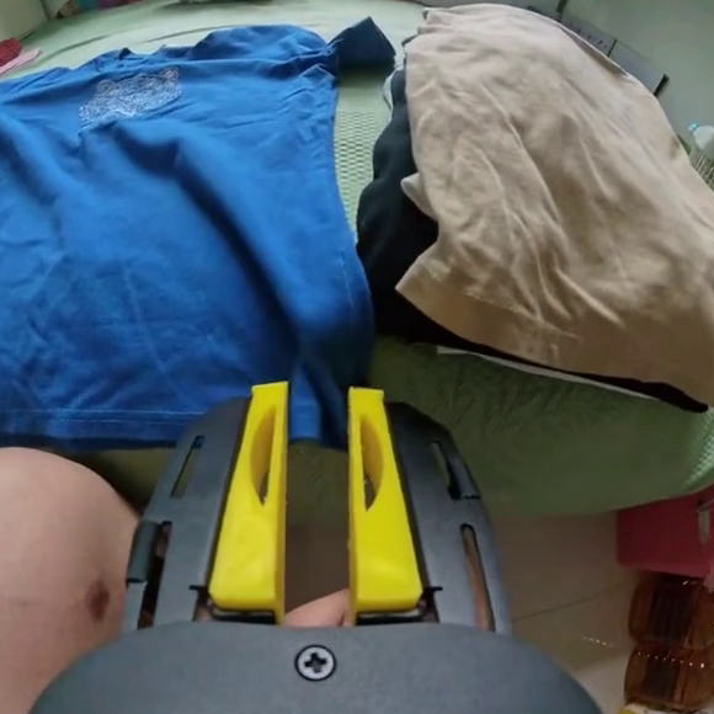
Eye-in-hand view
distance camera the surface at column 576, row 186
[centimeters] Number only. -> 14.5
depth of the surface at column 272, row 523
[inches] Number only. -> 2.7
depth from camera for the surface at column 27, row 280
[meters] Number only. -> 0.168
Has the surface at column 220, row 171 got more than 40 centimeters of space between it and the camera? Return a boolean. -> false
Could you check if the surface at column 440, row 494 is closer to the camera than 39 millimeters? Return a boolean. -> false
